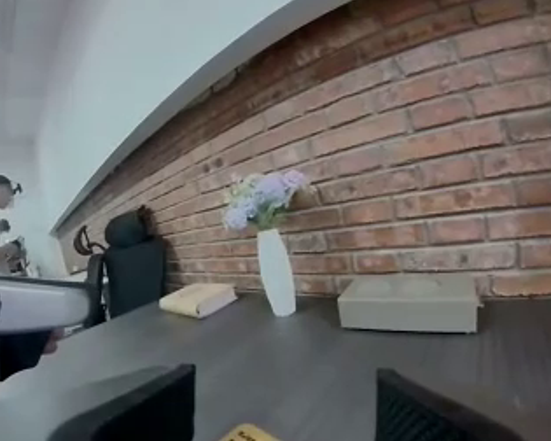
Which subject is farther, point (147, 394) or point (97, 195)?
point (97, 195)

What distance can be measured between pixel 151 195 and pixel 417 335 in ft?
3.97

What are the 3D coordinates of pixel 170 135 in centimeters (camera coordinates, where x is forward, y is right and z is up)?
(102.9, -42.9, 35.2)

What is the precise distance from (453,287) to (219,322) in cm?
54.5

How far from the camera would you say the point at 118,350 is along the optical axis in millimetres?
566

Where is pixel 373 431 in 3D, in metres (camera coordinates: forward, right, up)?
(0.232, 0.110, -0.234)

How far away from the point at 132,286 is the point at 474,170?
1.35 m

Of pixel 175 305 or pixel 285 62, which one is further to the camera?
pixel 175 305

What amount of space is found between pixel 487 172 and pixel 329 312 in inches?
17.40

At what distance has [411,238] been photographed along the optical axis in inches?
20.85

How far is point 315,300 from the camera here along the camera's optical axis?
2.210 feet

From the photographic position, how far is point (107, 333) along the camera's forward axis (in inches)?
27.62

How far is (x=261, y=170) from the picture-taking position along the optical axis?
0.76 m

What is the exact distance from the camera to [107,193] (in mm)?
1622

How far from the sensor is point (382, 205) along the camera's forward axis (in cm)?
56.1

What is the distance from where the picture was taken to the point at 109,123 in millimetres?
1106

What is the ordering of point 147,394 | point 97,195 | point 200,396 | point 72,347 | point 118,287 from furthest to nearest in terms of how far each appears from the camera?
point 97,195 → point 118,287 → point 72,347 → point 200,396 → point 147,394

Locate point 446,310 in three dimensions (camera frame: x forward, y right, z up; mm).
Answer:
(367, 278, -142)

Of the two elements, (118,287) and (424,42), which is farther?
(118,287)

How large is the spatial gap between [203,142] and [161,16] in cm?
46.1

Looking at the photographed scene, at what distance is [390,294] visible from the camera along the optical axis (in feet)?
1.45

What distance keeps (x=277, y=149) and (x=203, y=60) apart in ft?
1.02

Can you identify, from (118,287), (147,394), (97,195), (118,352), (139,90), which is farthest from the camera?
(97,195)
